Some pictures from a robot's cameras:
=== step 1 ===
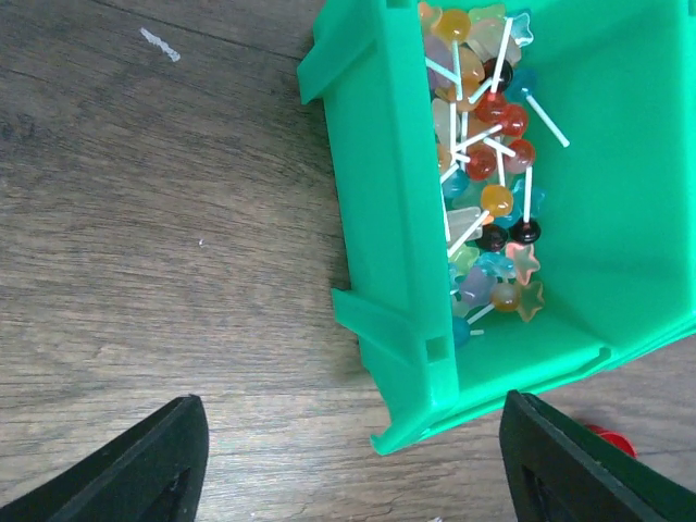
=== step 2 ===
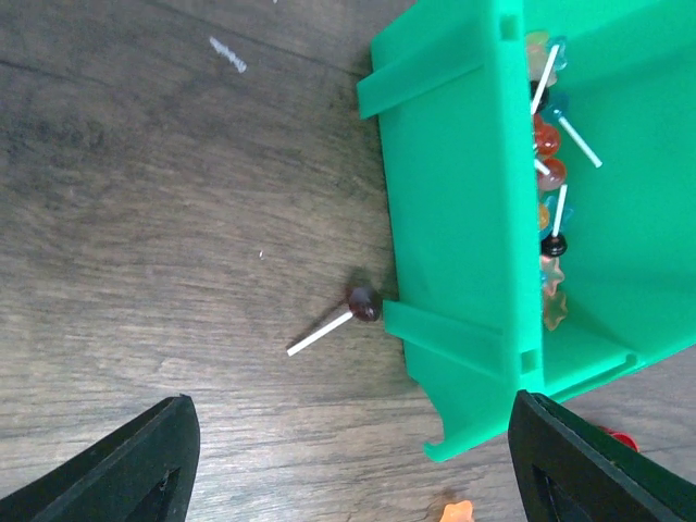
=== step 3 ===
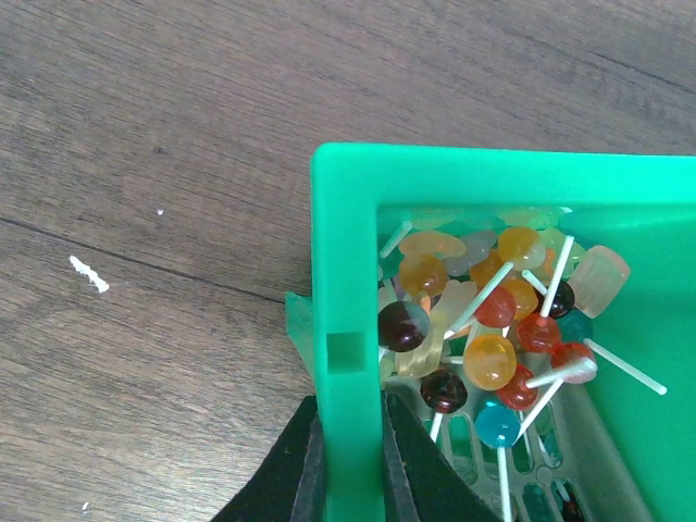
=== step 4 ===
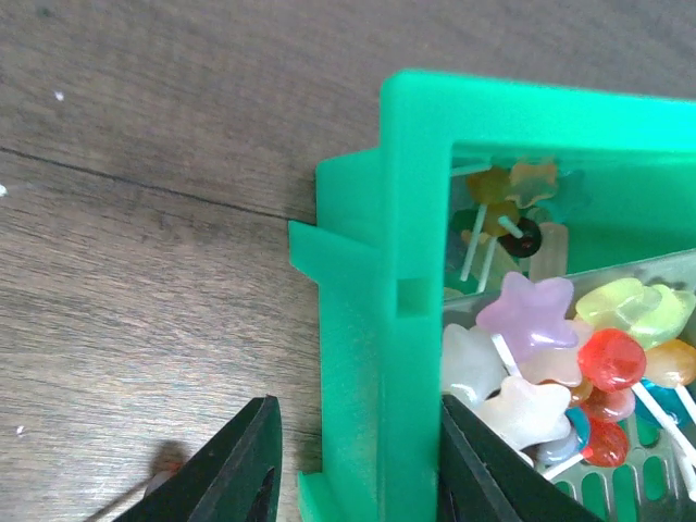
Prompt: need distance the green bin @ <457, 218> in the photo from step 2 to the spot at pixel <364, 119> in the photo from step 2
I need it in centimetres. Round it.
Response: 7 cm

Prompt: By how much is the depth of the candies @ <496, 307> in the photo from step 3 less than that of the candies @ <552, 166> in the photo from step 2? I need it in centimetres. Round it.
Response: 7 cm

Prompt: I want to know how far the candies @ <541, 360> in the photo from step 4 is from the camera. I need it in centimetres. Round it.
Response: 10 cm

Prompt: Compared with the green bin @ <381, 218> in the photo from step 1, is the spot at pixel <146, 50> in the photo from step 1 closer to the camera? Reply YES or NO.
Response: NO

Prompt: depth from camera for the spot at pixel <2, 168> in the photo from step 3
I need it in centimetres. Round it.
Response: 13 cm

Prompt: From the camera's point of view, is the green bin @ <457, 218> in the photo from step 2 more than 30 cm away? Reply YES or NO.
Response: NO

